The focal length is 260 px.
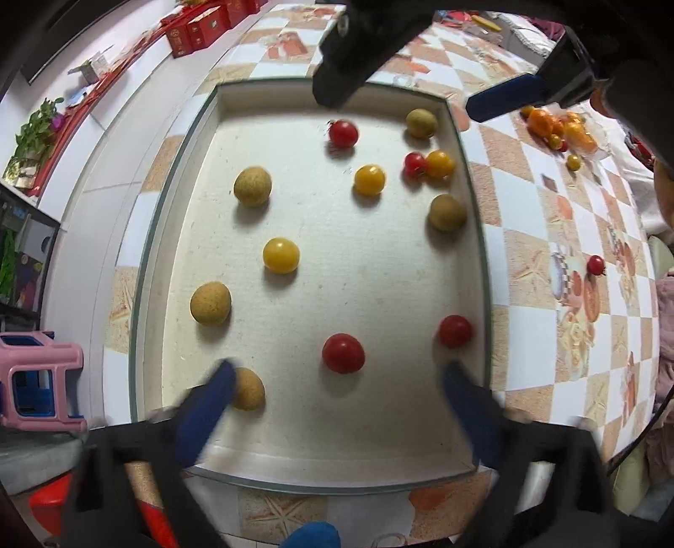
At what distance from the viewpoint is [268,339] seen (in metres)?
0.151

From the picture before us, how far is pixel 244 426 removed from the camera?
0.456 feet

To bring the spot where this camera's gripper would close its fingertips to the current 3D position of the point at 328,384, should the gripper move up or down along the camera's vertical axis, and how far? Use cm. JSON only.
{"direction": "down", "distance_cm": 2.3}

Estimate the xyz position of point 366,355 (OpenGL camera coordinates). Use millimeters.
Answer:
(16, -41, -153)

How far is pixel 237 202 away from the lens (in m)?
0.169

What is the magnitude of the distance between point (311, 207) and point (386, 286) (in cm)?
7.3

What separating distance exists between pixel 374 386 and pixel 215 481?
0.131 meters

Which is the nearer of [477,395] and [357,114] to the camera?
[477,395]

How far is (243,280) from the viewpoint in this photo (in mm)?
157

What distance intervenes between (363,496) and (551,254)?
256 mm

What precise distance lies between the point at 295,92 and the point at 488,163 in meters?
0.190

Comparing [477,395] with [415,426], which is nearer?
[477,395]

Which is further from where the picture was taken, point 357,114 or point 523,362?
point 357,114

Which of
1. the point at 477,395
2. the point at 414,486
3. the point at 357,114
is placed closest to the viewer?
the point at 477,395

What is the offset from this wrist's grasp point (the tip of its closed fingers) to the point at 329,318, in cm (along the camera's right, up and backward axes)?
(-0.6, 1.6, -2.5)

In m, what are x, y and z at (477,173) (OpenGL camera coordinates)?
(0.125, 0.103, -0.195)

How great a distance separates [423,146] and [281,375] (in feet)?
0.688

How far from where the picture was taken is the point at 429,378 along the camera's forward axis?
0.154 m

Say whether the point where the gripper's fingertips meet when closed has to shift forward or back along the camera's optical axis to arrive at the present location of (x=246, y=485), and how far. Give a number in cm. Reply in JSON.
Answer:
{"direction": "back", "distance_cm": 2.8}

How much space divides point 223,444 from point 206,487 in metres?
0.044

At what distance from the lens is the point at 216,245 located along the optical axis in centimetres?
16.1

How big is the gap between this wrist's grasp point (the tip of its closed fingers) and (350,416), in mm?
47

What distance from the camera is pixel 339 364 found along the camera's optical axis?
136 millimetres

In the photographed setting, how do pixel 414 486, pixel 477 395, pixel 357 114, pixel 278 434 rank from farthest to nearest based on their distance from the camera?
pixel 357 114 > pixel 278 434 > pixel 414 486 > pixel 477 395

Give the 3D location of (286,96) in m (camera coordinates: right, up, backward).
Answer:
(-0.047, 0.170, -0.182)

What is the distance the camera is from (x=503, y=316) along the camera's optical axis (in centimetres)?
16.8

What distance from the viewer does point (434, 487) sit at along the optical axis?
13.6 cm
